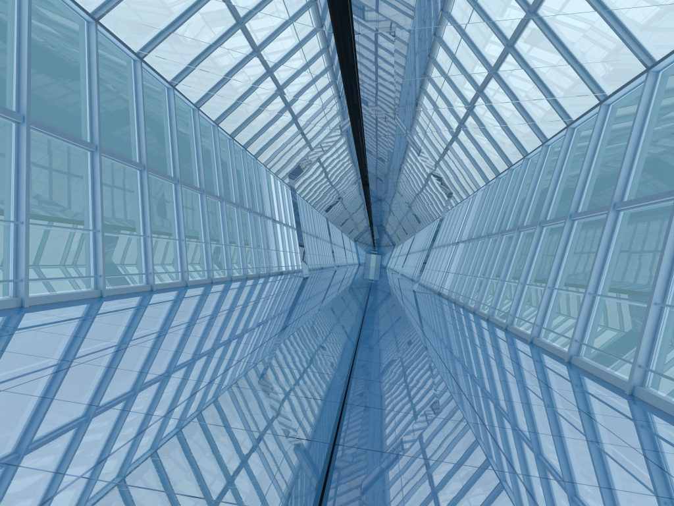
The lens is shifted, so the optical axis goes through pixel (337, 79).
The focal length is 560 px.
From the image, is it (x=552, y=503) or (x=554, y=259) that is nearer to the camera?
(x=552, y=503)

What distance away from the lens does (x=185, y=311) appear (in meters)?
7.95

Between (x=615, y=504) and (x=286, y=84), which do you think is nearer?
(x=615, y=504)

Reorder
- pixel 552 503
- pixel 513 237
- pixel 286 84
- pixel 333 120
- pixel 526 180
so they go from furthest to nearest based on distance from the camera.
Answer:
pixel 526 180 > pixel 513 237 > pixel 333 120 > pixel 286 84 > pixel 552 503

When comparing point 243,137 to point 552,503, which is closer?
point 552,503

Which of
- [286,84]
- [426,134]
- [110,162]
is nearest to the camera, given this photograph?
[286,84]

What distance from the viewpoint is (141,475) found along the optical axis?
2.43 m

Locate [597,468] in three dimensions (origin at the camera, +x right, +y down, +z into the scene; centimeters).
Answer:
(155, 232, 332)

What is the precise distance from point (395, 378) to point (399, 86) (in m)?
4.56

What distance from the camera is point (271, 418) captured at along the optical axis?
3480mm

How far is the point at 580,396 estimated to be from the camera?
5416 mm

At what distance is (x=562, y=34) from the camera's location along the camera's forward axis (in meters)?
7.22

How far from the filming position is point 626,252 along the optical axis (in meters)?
26.7

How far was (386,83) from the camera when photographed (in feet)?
28.3

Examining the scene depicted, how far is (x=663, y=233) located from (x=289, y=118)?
82.6 ft

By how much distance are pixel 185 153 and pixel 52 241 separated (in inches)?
391

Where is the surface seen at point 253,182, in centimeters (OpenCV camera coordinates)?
(-548, 677, 3667)

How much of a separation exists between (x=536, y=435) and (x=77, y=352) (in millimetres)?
3599

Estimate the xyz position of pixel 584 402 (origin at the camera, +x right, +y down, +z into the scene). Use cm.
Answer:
(230, 300, 519)

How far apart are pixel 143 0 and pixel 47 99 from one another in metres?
36.2

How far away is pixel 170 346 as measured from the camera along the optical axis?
5.35m

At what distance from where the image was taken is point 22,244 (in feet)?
22.3

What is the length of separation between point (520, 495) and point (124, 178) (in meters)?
32.4
